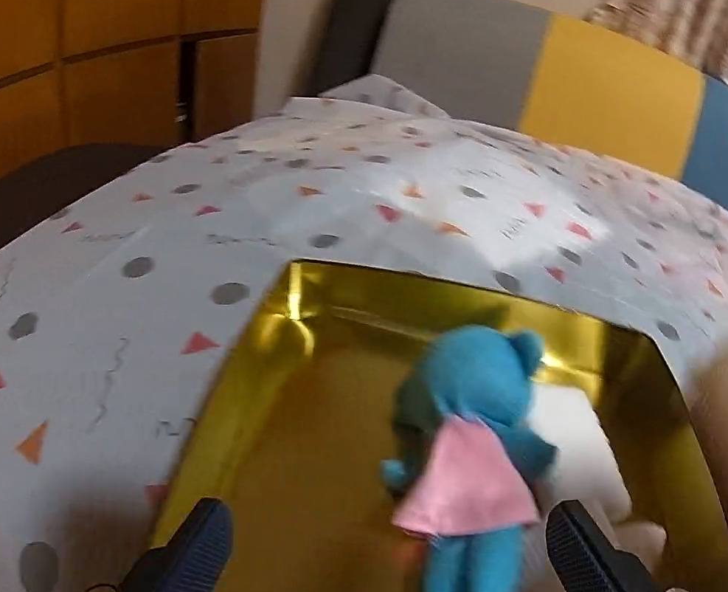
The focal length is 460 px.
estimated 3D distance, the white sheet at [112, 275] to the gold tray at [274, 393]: 214 mm
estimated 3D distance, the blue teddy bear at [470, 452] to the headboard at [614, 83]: 987 mm
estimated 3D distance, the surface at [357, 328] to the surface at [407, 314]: 38 mm
